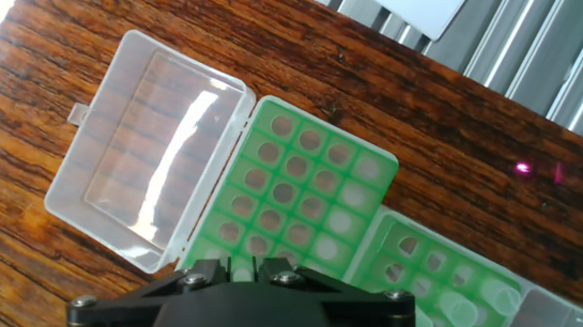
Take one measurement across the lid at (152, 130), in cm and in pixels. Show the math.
Actual size: about 16.2 cm
Opposite edges: (98, 240), (189, 58)
Apparent size = sqrt((189 - 98)^2 + (240 - 58)^2) = 203 px
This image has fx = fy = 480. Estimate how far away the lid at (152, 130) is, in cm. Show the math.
Distance from the camera = focal length * actual size / apparent size = 480 * 16.2 / 203 = 38.3 cm
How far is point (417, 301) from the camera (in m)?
0.271
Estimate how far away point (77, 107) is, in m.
0.401
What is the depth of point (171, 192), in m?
0.403
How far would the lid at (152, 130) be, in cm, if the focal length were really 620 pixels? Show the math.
Distance from the camera = focal length * actual size / apparent size = 620 * 16.2 / 203 = 49.5 cm
